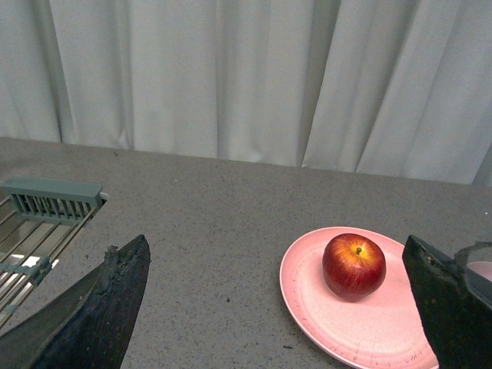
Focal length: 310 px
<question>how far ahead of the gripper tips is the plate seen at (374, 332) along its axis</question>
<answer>about 0.157 meters</answer>
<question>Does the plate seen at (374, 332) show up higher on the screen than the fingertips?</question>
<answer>no</answer>
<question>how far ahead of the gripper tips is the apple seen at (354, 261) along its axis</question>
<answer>about 0.201 meters</answer>
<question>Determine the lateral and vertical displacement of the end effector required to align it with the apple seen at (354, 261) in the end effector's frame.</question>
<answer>0.124 meters right and 0.197 meters down</answer>
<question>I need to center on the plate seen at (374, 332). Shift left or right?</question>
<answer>right</answer>
